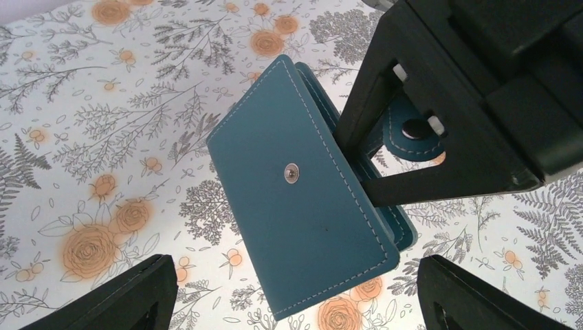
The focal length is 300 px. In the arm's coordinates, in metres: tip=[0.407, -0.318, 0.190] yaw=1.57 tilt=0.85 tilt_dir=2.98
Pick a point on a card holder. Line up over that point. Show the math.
Card holder: at (324, 242)
Where the gripper would land: (284, 277)
Gap right in the picture ≈ 0.013 m
Gap up in the picture ≈ 0.012 m
Picture right, in the arm's axes = (cos(yaw), sin(yaw)) = (cos(1.57), sin(1.57)) = (0.001, 1.000)
Picture up, in the arm's axes = (-sin(yaw), cos(yaw)) = (-1.000, 0.001)
Move = gap right · picture right + gap up · picture up = 0.013 · (0.001, 1.000) + 0.012 · (-1.000, 0.001) = (-0.012, 0.013) m
Target = tip + move = (0.407, -0.318) + (-0.012, 0.013) = (0.395, -0.305) m
Distance to move = √((-0.012)² + 0.013²) = 0.018 m
Lined up before moving (within 0.02 m)? 0.018 < 0.02, so yes
